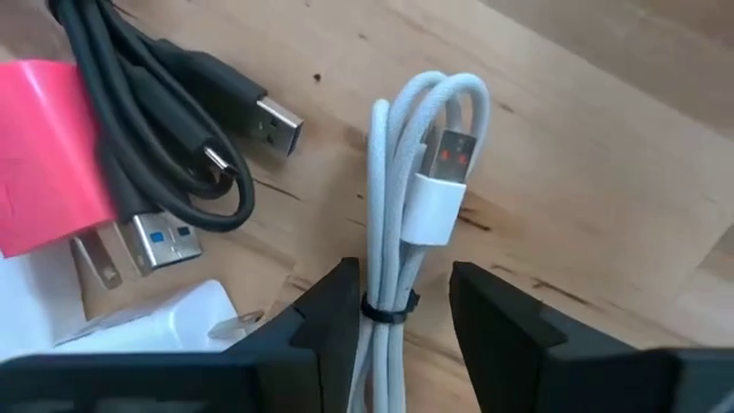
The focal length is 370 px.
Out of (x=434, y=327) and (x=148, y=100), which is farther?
(x=434, y=327)

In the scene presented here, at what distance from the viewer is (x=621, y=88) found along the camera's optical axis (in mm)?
98

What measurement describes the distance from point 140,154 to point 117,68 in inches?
0.82

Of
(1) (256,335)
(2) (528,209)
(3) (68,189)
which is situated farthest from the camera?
(2) (528,209)

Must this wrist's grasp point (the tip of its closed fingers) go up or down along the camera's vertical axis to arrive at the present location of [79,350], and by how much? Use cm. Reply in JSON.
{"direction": "down", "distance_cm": 2.2}

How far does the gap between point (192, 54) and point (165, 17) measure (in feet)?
0.089

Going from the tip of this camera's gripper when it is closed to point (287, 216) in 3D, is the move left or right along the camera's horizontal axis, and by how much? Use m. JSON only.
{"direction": "left", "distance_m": 0.037}

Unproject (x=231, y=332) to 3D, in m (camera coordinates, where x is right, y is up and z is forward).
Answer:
(-0.043, -0.038, 0.113)

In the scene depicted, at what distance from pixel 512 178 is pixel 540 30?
40 mm

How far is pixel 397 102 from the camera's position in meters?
0.091

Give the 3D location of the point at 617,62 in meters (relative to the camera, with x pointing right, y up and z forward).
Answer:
(0.064, 0.038, 0.096)

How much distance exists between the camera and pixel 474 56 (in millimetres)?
100

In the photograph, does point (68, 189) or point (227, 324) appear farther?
point (227, 324)

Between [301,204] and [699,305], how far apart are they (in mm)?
121

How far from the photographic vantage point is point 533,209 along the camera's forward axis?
0.107 m

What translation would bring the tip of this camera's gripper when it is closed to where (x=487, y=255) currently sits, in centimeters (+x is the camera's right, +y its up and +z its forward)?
(2.4, 0.5, 0.2)

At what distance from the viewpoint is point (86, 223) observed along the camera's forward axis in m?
0.087

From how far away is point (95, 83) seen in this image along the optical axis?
8.4 cm

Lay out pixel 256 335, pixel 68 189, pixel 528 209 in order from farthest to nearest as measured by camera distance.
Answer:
pixel 528 209
pixel 68 189
pixel 256 335

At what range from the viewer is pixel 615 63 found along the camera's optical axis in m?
0.097

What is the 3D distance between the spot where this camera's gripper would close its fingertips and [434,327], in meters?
0.023

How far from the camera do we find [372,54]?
10.3 cm

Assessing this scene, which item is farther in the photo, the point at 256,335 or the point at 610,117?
the point at 610,117

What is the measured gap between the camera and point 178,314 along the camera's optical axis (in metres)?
0.102

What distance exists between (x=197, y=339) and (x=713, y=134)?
5.95 inches

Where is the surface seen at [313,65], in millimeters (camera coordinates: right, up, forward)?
(-17, 41, 106)
